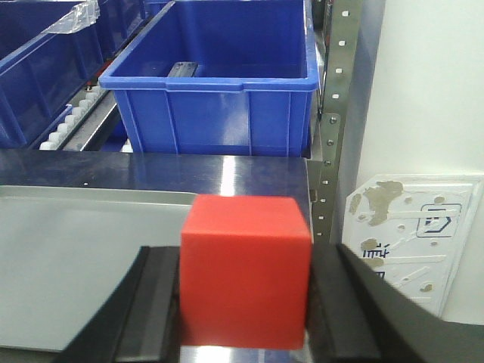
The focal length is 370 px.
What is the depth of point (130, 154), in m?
0.674
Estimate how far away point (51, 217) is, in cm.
51.5
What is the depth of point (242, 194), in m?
0.561
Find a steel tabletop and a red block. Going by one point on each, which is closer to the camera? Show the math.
Steel tabletop: at (257, 170), depth ≈ 61.7 cm
Red block: at (246, 268), depth ≈ 9.3 cm
Depths: 9.3 < 61.7
Closer: red block
